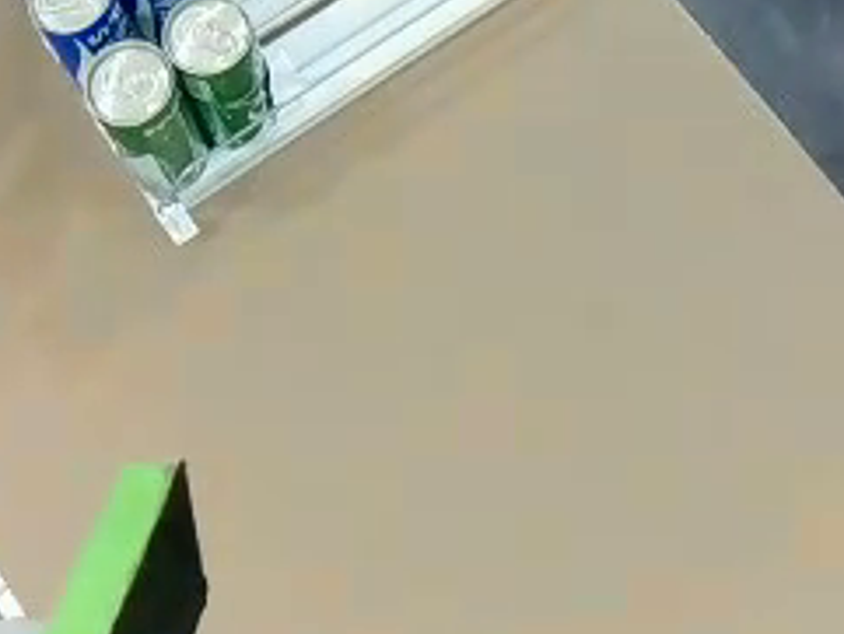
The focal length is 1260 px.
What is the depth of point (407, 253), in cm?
80.8
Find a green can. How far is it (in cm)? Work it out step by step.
Pixel: (208, 40)
Opposite edges: (186, 87), (261, 49)
Size in pixels = √((261 - 186)² + (87 - 49)²) = 84 px
Physical size ≈ 4.8 cm
Depth = focal length × physical size / size in pixels = 1260 × 4.8 / 84 = 72.0 cm
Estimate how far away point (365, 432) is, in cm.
77.1
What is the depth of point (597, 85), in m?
0.854
